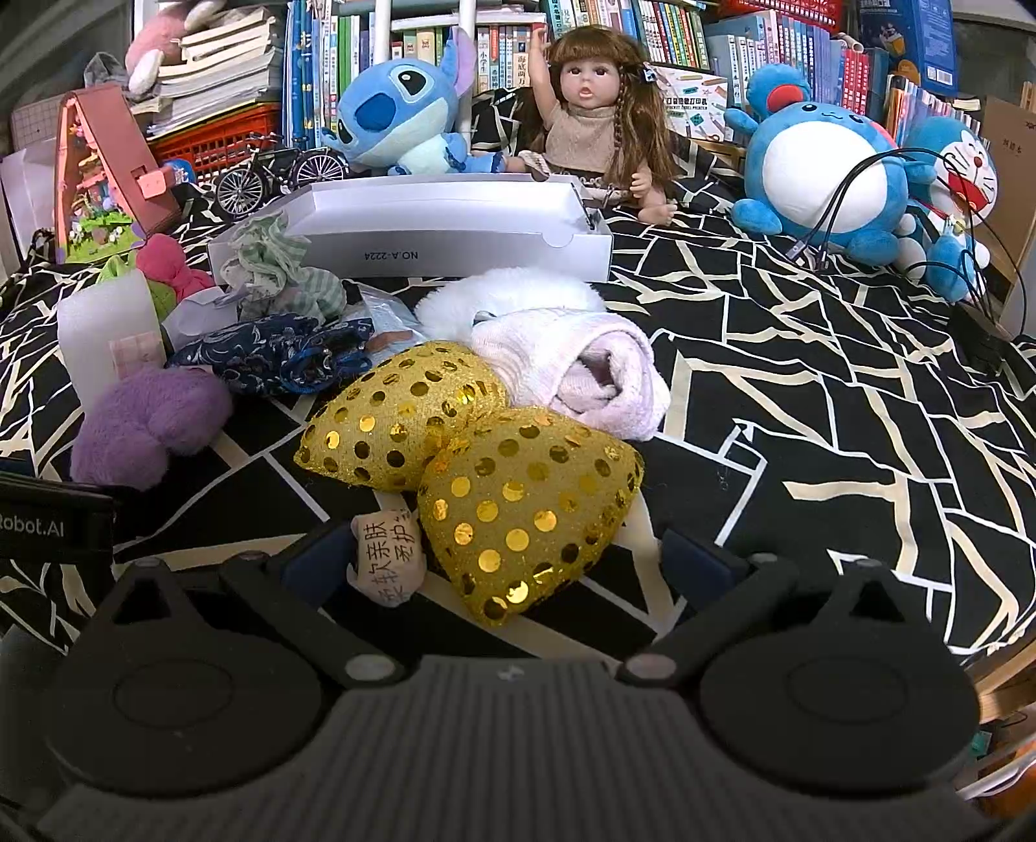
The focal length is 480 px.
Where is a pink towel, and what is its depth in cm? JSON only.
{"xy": [588, 366], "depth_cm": 16.3}
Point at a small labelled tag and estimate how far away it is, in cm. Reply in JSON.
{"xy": [390, 568], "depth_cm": 13.2}
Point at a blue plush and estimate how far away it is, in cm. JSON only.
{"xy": [397, 112], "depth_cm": 42.1}
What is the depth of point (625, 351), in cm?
16.0
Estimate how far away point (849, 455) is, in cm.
18.4
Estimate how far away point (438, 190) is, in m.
0.465
